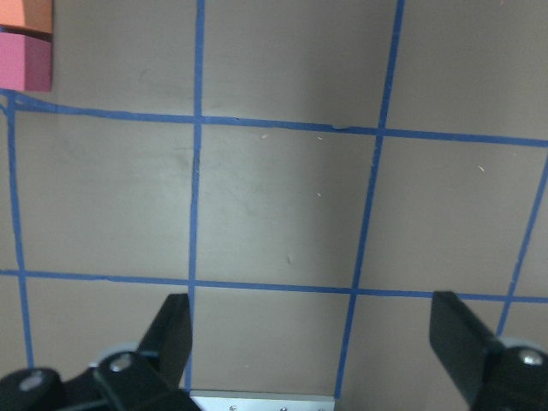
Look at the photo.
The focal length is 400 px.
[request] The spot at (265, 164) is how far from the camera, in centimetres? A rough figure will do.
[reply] 54
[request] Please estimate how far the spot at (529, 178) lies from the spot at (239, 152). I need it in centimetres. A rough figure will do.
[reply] 41
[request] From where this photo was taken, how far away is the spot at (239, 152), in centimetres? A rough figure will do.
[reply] 54
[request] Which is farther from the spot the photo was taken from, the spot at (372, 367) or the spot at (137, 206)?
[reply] spot at (372, 367)
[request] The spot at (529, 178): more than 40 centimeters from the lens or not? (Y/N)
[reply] Y
